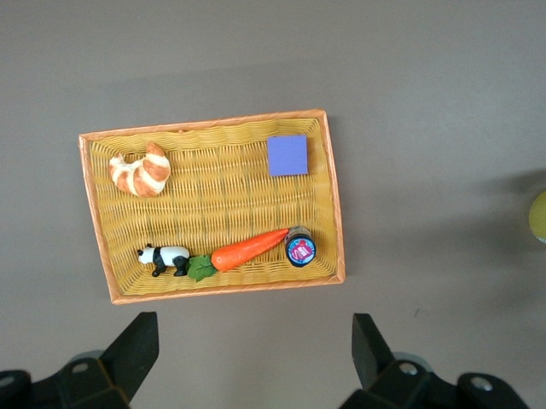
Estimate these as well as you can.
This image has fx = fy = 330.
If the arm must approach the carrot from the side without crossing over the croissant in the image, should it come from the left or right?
right
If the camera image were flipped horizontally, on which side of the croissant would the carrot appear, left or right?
left
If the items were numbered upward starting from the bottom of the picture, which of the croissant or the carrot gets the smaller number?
the carrot
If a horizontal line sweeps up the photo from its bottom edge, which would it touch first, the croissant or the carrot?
the carrot
